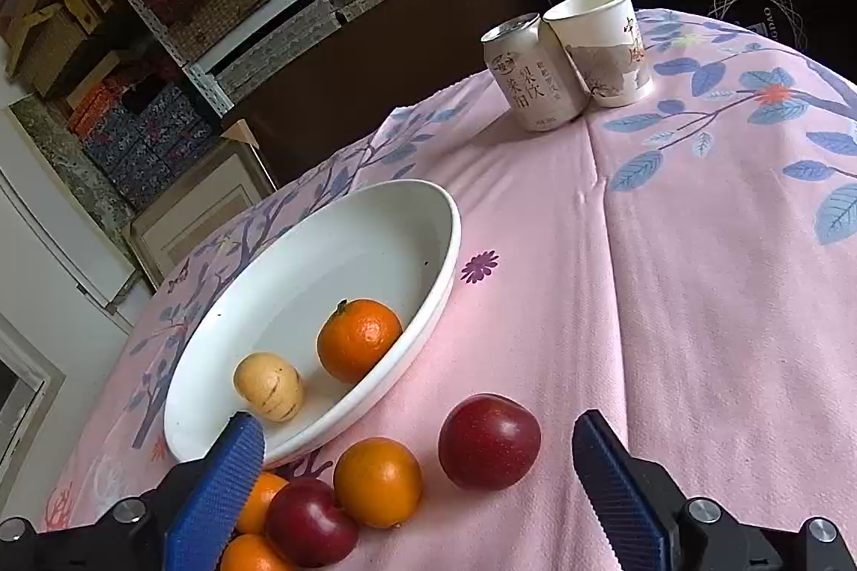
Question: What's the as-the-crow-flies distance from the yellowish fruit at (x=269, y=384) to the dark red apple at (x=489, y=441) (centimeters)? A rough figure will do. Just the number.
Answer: 14

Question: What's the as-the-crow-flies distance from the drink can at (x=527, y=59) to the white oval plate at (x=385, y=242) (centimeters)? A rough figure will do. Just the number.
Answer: 18

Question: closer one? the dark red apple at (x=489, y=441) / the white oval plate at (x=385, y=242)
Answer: dark red apple

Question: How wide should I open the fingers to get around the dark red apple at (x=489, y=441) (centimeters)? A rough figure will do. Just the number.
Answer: 4

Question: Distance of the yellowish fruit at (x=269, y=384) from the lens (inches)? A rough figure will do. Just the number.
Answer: 10

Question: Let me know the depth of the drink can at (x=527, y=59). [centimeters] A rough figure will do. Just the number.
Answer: 31

